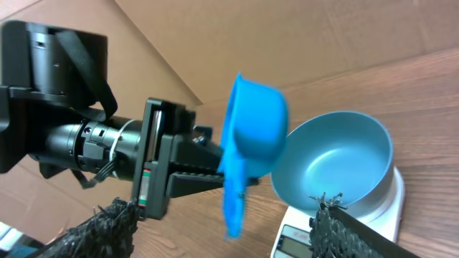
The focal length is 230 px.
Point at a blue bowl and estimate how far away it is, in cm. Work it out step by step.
Pixel: (335, 161)
Edge pixels: (331, 197), (334, 112)
Size in the image = √((334 − 331)² + (197 − 112)²) = 85 px
Actual size ≈ 13.0 cm
Distance = focal length × actual size / size in the image = 230 × 13.0 / 85 = 35.2 cm
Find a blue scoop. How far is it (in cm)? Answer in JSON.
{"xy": [255, 125], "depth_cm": 15.9}
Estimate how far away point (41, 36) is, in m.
0.173
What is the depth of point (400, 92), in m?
0.442
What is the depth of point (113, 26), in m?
0.868
